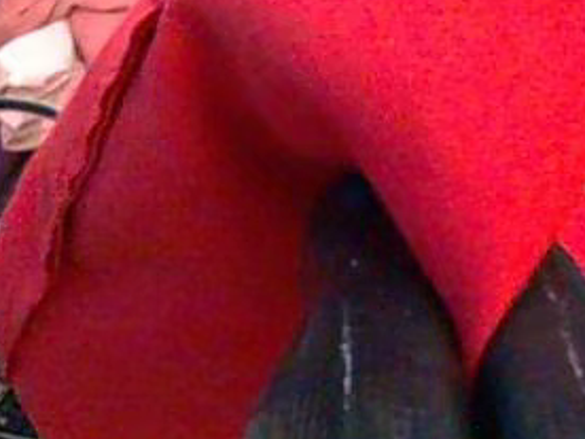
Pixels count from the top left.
How far is point (465, 319) from me, looking through this camera, in m? Answer: 0.062 m
how far away is point (448, 71) from point (221, 45)
Report lengths in m. Answer: 0.028 m
Check if point (164, 111) is closer to camera than point (448, 71). (yes/no) Answer: no
